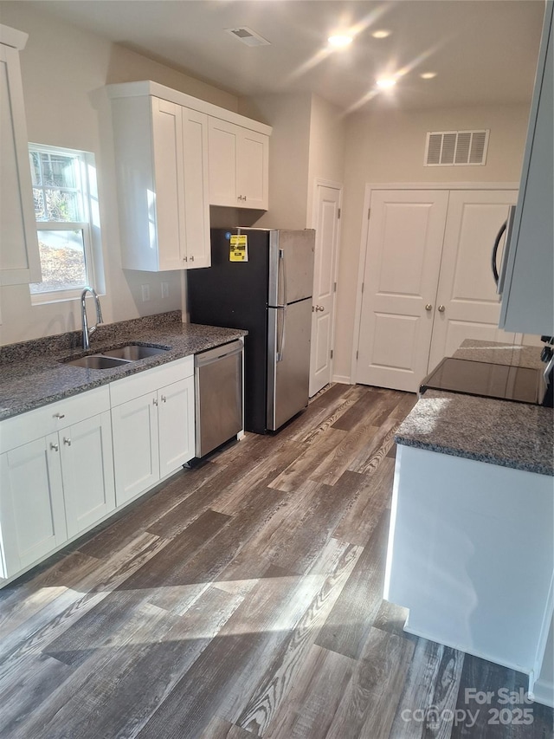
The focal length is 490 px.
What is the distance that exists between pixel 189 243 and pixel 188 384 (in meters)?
1.02

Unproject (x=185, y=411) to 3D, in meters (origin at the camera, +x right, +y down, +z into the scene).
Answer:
(-0.60, 0.28, 3.20)

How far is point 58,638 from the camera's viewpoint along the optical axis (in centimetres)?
199

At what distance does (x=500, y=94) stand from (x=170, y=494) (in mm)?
3947

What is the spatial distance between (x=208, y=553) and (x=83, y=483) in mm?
731

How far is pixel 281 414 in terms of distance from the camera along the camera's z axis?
4031mm

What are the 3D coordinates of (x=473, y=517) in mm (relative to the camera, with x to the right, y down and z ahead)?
(729, 551, 1815)

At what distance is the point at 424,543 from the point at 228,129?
3.16 m

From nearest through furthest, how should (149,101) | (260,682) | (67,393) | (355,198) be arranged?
1. (260,682)
2. (67,393)
3. (149,101)
4. (355,198)

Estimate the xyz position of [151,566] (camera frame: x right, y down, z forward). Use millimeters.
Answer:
(-626, 977, 2426)

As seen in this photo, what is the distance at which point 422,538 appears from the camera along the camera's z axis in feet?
6.30

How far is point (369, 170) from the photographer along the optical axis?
188 inches

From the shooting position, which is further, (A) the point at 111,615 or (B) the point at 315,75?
(B) the point at 315,75

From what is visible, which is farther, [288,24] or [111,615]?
[288,24]

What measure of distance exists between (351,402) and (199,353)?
2090 mm

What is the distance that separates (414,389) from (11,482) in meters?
3.99

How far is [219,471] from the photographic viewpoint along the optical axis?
3.38 metres

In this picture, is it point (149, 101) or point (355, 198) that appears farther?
point (355, 198)

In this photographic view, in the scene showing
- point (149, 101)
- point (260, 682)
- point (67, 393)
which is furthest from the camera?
point (149, 101)

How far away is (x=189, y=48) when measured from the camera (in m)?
3.10

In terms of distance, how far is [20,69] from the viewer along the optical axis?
2.29 metres

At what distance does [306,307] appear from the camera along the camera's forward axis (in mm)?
4172

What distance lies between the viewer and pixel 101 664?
1877 millimetres
